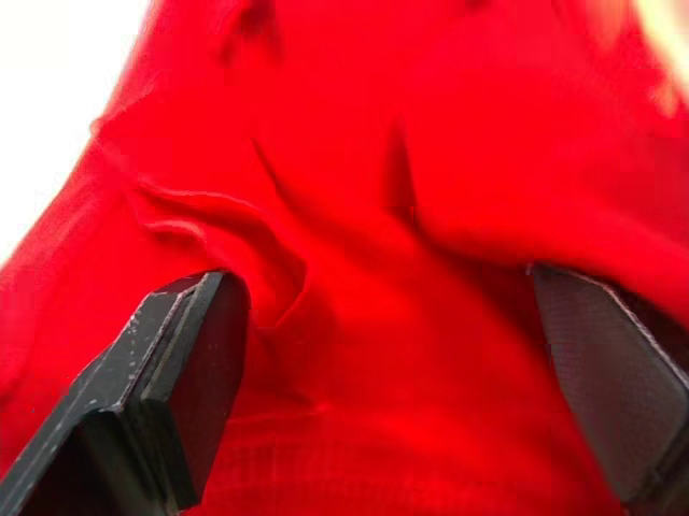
Q: How far away from the viewer does the surface at column 448, row 393 sit? Tell me briefly.
A: Along the camera's viewing axis, the surface at column 448, row 393 is 9.4 cm out.
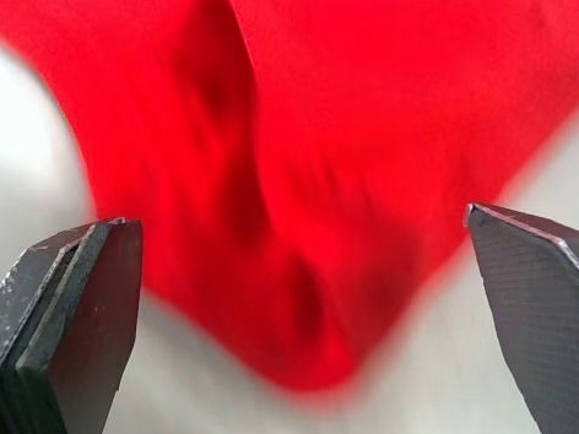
Q: How far away from the viewer does the surface at column 133, row 265 sit? Tell me briefly.
A: Along the camera's viewing axis, the surface at column 133, row 265 is 8.9 cm out.
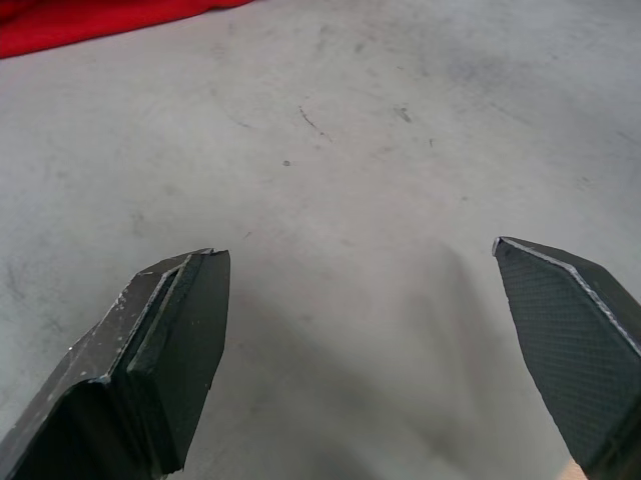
Q: How far away from the viewer does the surface at column 386, row 79 sit? Tell me briefly.
A: Along the camera's viewing axis, the surface at column 386, row 79 is 17.7 cm out.
